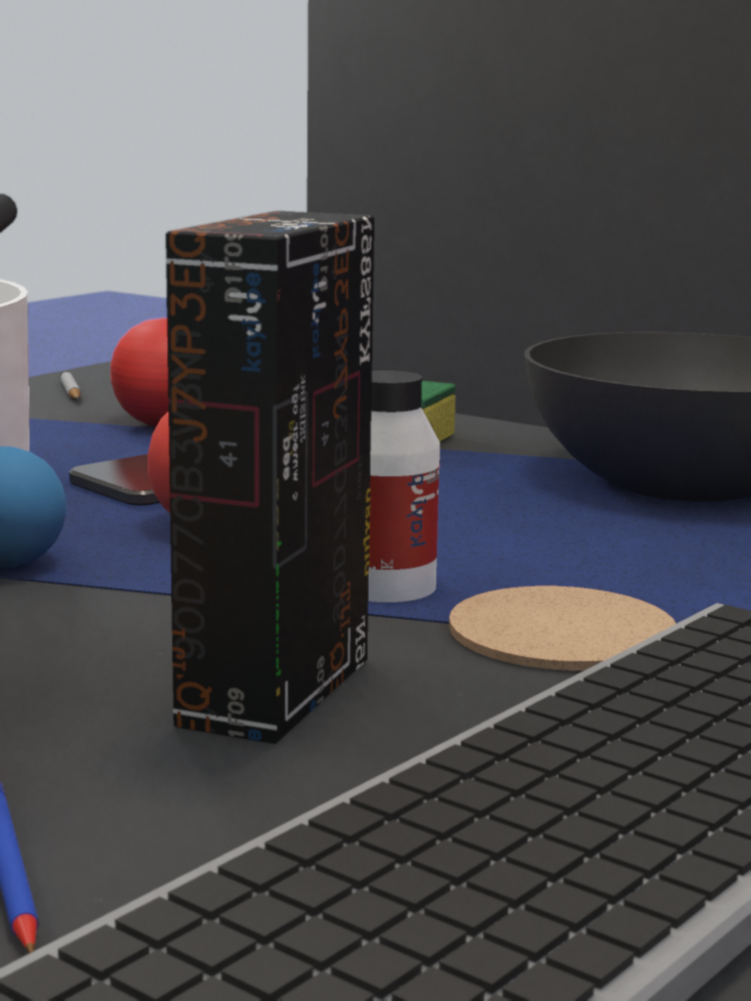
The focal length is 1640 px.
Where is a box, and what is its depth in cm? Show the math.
Pixel: (268, 465)
Edge pixels: (269, 211), (269, 742)
Apparent span = 742 - 211 = 531 px
True span ≈ 19.3 cm
Depth = focal length · true span / apparent span = 1640 · 19.3 / 531 = 59.6 cm
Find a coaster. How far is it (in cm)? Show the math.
Pixel: (554, 626)
Edge pixels: (450, 620), (654, 634)
Apparent span = √((654 - 450)² + (634 - 620)²) = 204 px
True span ≈ 8.5 cm
Depth = focal length · true span / apparent span = 1640 · 8.5 / 204 = 68.3 cm
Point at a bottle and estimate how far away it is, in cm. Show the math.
Pixel: (402, 491)
Edge pixels: (402, 601), (406, 372)
Apparent span = √((406 - 402)² + (601 - 372)²) = 229 px
True span ≈ 10.2 cm
Depth = focal length · true span / apparent span = 1640 · 10.2 / 229 = 73.0 cm
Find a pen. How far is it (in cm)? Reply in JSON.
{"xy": [69, 385], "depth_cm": 115.6}
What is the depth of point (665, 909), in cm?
43.2
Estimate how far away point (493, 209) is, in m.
1.389
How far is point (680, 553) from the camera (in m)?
0.807
